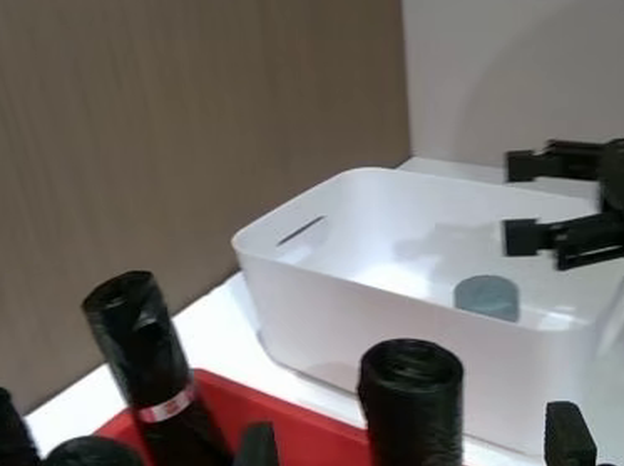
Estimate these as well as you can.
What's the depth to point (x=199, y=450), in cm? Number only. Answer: 40.6
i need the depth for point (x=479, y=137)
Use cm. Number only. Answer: 89.7
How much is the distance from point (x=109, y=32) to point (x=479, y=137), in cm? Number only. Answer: 52.5
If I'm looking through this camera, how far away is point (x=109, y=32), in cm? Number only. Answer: 55.6
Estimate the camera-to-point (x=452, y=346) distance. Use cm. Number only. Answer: 43.3
